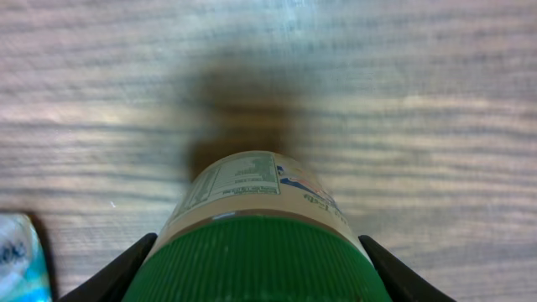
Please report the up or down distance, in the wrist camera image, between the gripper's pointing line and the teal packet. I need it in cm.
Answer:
down 2.9
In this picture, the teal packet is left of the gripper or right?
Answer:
left
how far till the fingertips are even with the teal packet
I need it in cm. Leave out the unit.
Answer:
0.9
